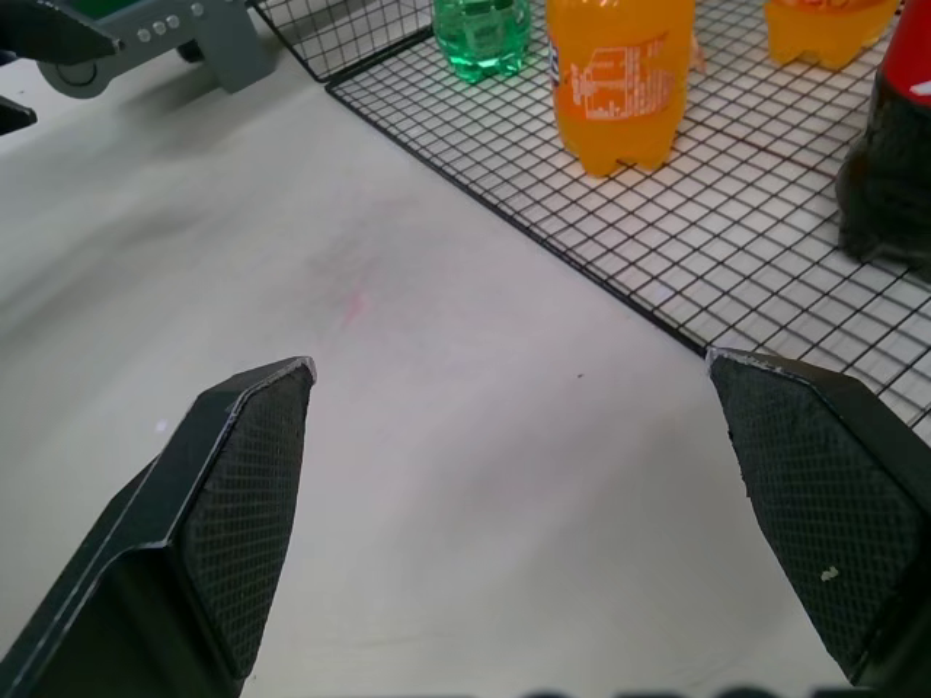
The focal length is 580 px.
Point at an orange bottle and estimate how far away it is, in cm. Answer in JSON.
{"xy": [618, 51], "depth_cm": 23.7}
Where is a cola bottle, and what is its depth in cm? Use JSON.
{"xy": [883, 181], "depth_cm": 19.8}
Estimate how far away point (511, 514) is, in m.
0.190
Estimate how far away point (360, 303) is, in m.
0.271
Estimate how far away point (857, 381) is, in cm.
7.5
